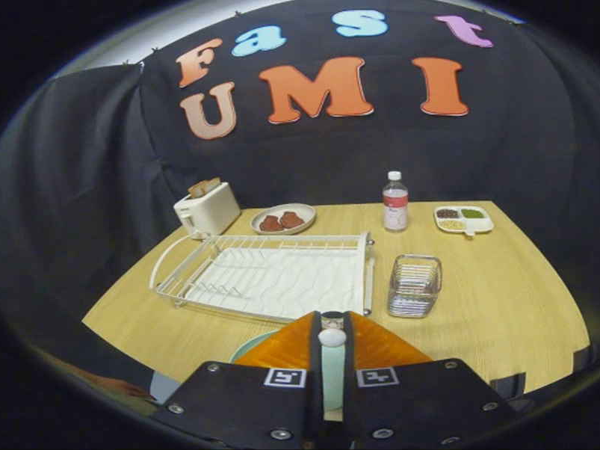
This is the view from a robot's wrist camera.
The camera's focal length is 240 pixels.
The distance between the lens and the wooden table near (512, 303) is 0.299 meters.
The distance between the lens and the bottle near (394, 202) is 0.548 meters.
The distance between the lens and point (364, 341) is 0.102 meters.
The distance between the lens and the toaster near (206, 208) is 0.693 meters.
